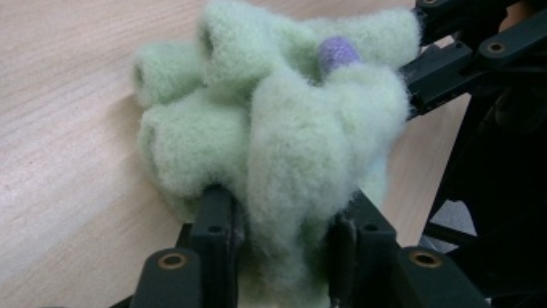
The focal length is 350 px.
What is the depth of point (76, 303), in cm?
8.9
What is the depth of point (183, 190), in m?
0.088
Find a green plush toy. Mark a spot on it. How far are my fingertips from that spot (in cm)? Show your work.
Where the fingertips would meet: pixel (281, 202), depth ≈ 11.4 cm
Green plush toy: pixel (273, 100), depth ≈ 7.9 cm
Forward = object depth - fingertip depth = 7.9 - 11.4 = -3.5 cm
Right of the fingertips ≈ -0.5 cm
Down from the fingertips ≈ -2.5 cm
Distance = sqrt(forward^2 + right^2 + down^2) = sqrt((-3.5)^2 + (-0.5)^2 + (-2.5)^2) = 4.3 cm
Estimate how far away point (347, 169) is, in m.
0.076
